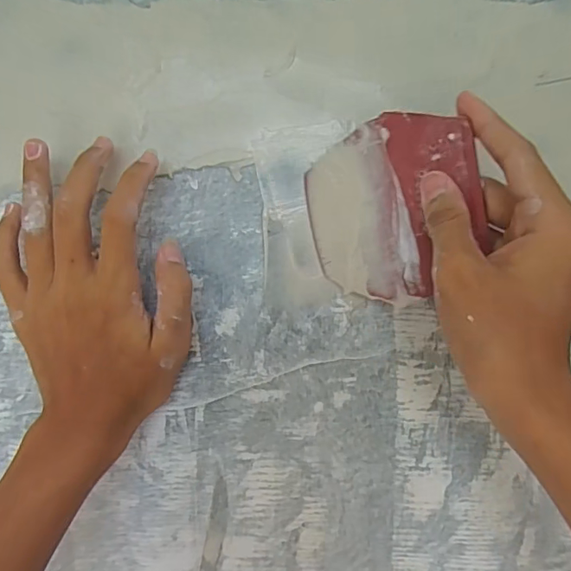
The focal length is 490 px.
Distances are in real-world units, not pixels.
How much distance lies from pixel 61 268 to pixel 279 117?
0.482 feet

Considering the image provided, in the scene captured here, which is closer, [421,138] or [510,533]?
[421,138]

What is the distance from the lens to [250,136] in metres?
0.288

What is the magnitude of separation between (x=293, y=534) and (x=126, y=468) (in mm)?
112

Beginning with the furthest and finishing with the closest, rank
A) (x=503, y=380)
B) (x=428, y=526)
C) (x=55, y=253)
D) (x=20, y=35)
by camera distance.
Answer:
(x=428, y=526), (x=20, y=35), (x=55, y=253), (x=503, y=380)

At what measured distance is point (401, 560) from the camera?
0.312m

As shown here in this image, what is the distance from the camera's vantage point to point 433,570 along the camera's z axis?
31.3 centimetres

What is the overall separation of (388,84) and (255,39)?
0.082m

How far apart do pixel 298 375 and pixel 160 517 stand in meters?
0.123

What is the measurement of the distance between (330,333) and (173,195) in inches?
4.91

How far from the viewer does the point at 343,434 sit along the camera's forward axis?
1.001 ft

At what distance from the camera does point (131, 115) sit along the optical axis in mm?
287

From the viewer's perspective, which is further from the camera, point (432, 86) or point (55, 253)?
point (432, 86)

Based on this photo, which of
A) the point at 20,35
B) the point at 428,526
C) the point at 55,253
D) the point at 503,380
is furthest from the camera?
the point at 428,526

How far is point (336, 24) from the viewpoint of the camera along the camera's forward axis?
284 mm

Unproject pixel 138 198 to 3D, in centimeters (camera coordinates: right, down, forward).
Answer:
(-7.5, -4.5, 25.1)

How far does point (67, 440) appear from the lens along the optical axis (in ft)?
0.831

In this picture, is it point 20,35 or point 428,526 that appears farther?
point 428,526

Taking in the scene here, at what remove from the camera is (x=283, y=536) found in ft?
1.014

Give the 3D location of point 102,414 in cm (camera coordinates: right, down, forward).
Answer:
(-9.6, 6.8, 25.8)

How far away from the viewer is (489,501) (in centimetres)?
30.9

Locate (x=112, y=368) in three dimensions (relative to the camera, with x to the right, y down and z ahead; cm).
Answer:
(-9.0, 4.3, 25.8)

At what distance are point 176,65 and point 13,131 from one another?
0.102 metres
